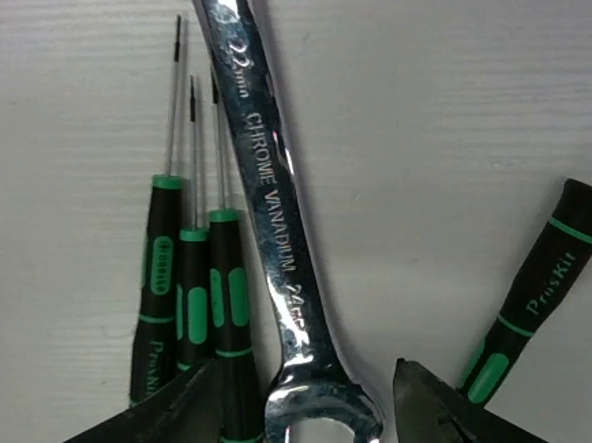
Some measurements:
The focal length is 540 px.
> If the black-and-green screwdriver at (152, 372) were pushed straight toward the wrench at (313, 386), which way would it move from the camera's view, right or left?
right
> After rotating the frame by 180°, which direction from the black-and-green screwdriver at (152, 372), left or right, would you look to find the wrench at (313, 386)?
left
